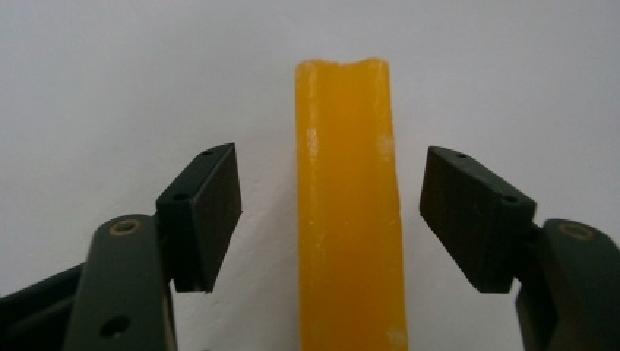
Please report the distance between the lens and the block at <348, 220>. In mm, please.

90 millimetres.

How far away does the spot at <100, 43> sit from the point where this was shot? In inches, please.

6.8 inches.

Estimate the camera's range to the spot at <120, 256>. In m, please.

0.064 metres.

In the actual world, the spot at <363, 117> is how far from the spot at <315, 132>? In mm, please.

15 millimetres.

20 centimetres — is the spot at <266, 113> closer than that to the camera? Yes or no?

Yes.

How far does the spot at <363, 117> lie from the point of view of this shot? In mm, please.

96 millimetres.

